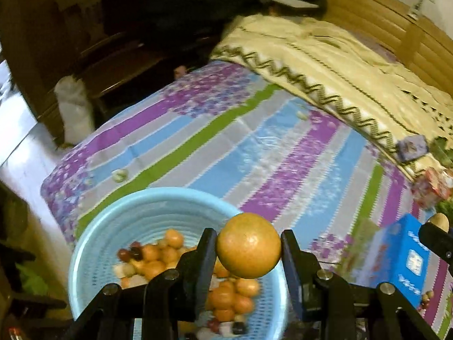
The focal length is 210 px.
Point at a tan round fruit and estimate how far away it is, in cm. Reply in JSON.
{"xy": [248, 241], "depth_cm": 10.0}
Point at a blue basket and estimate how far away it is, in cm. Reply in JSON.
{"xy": [141, 216], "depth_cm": 34.8}
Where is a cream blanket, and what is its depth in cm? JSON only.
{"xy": [312, 58], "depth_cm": 73.9}
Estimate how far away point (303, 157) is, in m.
0.572
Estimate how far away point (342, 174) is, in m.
0.563
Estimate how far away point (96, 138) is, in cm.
47.6
